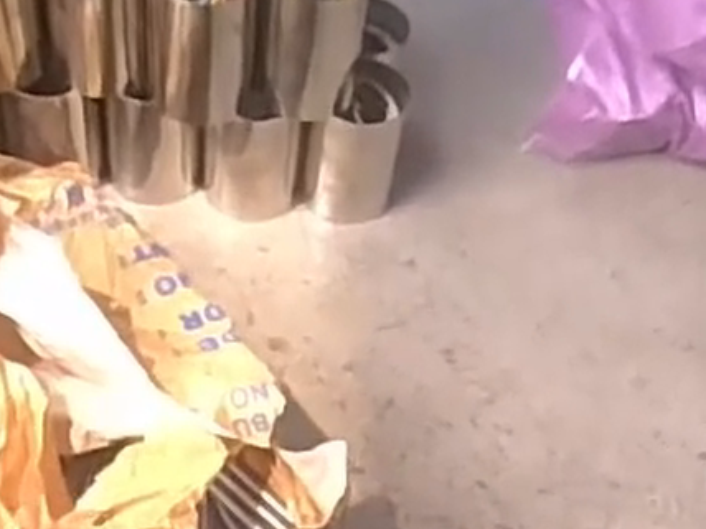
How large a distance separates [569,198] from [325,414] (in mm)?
366

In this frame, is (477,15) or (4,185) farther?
(477,15)

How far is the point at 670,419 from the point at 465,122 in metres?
0.389

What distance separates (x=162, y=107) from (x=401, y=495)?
1.291ft

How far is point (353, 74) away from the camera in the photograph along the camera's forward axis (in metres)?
1.103

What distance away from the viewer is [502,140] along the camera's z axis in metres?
1.278

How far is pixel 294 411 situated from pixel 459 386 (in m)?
0.149

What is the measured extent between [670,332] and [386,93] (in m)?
0.336

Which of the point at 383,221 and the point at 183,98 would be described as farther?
the point at 383,221

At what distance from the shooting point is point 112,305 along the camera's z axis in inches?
36.37

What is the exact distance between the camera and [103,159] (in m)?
1.152

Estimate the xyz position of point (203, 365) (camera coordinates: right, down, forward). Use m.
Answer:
(-0.103, 0.070, 0.856)

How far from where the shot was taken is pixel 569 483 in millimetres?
1023

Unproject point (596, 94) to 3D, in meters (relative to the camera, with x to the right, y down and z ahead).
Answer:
(0.234, -0.163, 1.197)

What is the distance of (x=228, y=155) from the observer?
1.122 meters

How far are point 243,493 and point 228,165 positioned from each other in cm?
34.9

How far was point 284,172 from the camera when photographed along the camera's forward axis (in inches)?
45.05

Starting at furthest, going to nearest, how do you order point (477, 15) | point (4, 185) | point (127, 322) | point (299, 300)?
point (477, 15)
point (299, 300)
point (4, 185)
point (127, 322)

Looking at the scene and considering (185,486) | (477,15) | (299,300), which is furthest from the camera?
(477,15)

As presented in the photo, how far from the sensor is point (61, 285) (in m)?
0.817

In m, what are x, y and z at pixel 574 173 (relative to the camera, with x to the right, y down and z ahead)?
(0.222, -0.091, 1.244)

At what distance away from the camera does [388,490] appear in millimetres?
996

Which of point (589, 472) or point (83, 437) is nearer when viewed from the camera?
point (83, 437)
